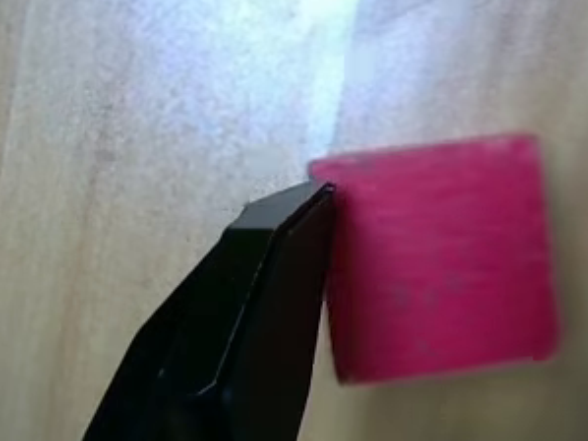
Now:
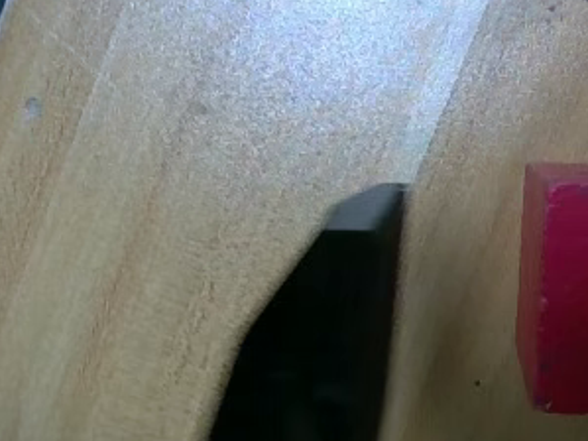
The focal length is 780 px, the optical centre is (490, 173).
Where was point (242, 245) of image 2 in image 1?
[174, 278]
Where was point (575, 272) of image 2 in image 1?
moved
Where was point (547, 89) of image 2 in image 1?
[431, 72]
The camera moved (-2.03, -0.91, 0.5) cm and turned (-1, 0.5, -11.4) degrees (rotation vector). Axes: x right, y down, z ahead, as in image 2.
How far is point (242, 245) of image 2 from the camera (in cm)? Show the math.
Same point in image 1: (174, 278)
Lens distortion: small
With the camera's turn undone = (174, 278) rotated by (1, -0.5, 11.4) degrees = (153, 199)
Disparity in x = 153 - 242 = -89 px
Pixels from centre = 153 - 490 = -337 px
Depth = (focal length * move right - pixels from centre * move ahead) / disparity = (780 * (-2.03) - (-337) * 0.5) / (-89) = (-1583.4 - (-168.5)) / (-89) = -1414.9 / (-89) = 15.9 cm
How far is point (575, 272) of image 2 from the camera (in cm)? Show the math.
Same point in image 1: it moved, so can't triangulate
Estimated depth: about 12.2 cm
